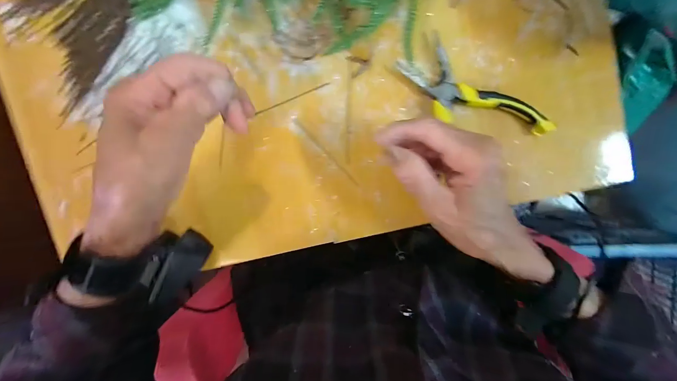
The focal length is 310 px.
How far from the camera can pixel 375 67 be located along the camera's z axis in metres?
0.295

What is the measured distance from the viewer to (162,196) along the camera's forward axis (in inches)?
8.04

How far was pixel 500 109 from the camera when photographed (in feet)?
0.954

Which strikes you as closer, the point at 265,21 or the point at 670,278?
the point at 265,21

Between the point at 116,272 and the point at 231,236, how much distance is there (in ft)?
0.353

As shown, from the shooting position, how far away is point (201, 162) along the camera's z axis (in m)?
0.314

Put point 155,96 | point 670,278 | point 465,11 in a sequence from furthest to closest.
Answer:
point 670,278, point 465,11, point 155,96

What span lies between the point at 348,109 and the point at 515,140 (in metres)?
0.167

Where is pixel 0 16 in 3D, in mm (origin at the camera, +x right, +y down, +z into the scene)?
(-339, -175, 306)

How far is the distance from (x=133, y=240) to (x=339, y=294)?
189mm

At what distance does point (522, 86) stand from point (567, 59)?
1.78 inches

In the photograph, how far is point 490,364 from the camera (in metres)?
0.255

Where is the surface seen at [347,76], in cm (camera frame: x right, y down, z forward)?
(0.9, -11.1, 29.8)

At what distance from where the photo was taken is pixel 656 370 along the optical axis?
0.240 m

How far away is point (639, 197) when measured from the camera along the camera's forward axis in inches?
27.55

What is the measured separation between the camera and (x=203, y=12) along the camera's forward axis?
0.302 meters

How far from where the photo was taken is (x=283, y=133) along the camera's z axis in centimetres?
30.7

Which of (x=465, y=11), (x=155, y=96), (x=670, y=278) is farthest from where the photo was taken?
(x=670, y=278)

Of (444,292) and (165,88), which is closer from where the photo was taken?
(165,88)

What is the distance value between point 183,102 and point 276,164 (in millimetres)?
133

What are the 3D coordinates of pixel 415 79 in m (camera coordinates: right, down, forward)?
(0.072, -0.104, 0.286)

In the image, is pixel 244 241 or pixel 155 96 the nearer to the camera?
pixel 155 96

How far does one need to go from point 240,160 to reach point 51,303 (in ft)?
0.593
